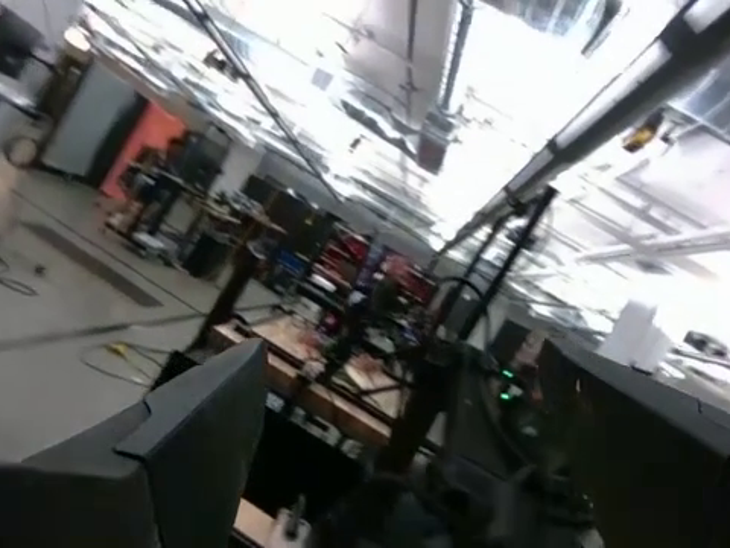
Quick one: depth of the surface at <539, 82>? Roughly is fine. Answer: 322 centimeters
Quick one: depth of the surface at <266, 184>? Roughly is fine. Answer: 532 centimeters
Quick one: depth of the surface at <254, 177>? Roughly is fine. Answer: 534 centimeters
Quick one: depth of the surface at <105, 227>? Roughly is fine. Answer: 549 centimeters
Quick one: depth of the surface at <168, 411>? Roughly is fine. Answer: 7 centimeters
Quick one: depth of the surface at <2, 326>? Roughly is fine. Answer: 269 centimeters
